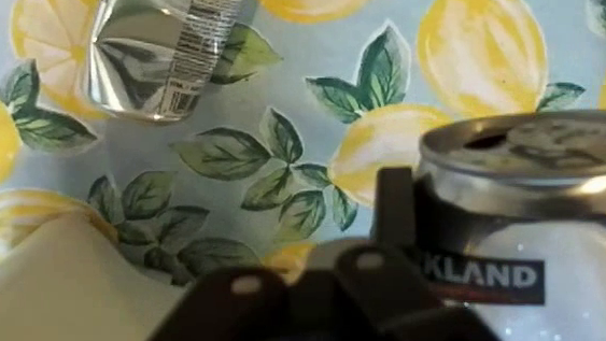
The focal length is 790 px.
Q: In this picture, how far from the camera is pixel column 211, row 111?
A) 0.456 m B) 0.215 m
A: A) 0.456 m
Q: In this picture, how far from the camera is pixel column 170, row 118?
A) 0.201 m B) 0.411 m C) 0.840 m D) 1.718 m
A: B) 0.411 m
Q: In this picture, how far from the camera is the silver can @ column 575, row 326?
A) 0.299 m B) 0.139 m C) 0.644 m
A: B) 0.139 m
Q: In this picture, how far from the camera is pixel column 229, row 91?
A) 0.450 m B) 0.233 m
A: A) 0.450 m
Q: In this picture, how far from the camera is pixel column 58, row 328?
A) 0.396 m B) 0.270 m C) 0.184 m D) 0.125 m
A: A) 0.396 m
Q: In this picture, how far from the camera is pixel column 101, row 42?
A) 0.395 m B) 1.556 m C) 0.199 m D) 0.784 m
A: A) 0.395 m
